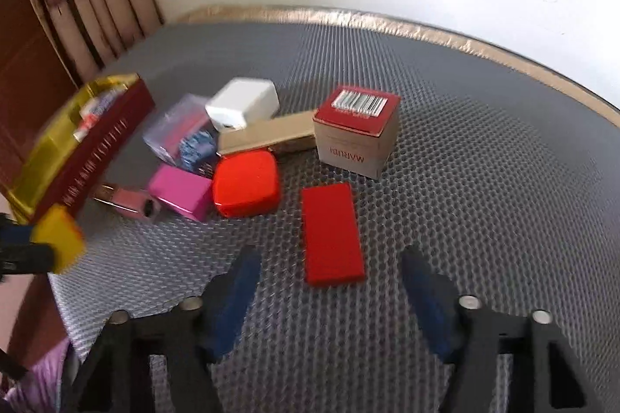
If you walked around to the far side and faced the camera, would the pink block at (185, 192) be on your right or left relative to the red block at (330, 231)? right
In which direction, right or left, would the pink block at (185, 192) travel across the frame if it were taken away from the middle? left
